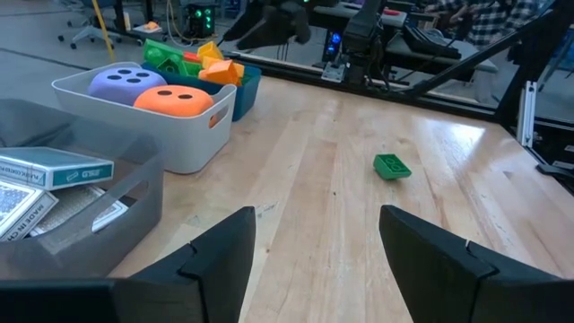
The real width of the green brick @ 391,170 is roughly two inches.
